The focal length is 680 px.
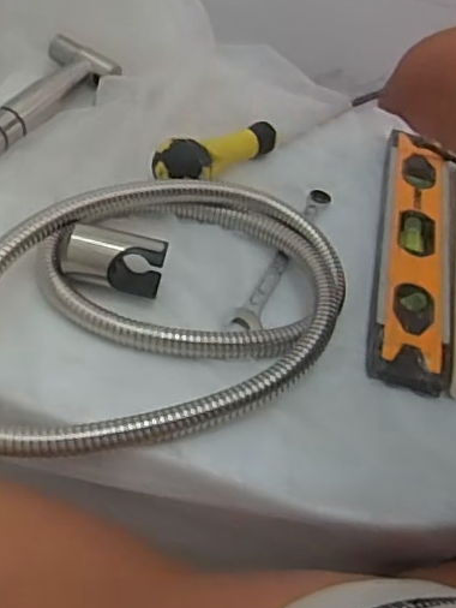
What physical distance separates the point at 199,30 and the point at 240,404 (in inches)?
12.02

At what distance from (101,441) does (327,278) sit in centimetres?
16.0

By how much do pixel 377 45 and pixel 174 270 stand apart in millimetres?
521

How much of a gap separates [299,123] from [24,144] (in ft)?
0.663

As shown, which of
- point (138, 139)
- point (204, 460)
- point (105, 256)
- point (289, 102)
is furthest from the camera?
point (289, 102)

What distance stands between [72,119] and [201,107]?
0.319ft

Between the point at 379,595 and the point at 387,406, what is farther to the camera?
the point at 387,406

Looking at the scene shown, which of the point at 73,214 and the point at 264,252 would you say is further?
the point at 264,252

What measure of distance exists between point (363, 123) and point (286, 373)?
257 mm

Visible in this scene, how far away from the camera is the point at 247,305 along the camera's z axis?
1.247 feet

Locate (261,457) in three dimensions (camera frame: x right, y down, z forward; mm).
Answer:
(15, 70, 317)

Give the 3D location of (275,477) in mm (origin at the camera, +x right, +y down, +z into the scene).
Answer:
(21, 77, 312)

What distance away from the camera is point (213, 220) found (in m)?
0.417

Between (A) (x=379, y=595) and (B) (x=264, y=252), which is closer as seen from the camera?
(A) (x=379, y=595)

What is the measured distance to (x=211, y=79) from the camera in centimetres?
49.7

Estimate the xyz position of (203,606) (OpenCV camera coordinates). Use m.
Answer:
(-0.009, 0.110, 0.255)

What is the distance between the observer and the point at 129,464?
303 mm

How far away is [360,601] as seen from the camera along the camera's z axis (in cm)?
24.0

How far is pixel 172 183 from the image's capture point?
15.40 inches

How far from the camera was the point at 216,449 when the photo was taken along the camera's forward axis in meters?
0.316

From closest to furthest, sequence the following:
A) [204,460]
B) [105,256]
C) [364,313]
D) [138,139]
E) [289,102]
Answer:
[204,460], [105,256], [364,313], [138,139], [289,102]

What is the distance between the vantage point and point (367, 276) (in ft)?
1.340

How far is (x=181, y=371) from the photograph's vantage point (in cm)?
33.8
